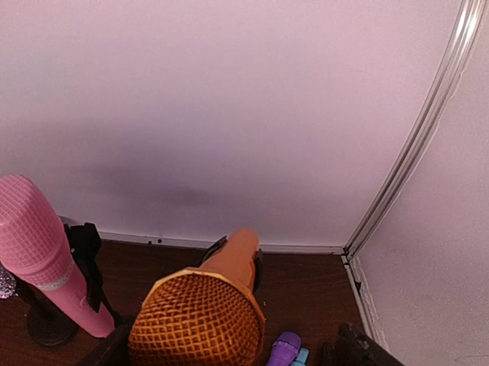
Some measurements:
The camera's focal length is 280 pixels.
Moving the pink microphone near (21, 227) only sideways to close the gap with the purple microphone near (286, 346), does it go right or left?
right
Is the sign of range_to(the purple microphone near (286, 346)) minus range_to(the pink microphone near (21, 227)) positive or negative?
positive
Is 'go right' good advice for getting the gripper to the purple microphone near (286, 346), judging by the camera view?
yes
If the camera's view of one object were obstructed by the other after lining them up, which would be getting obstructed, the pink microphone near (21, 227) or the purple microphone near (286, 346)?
the purple microphone
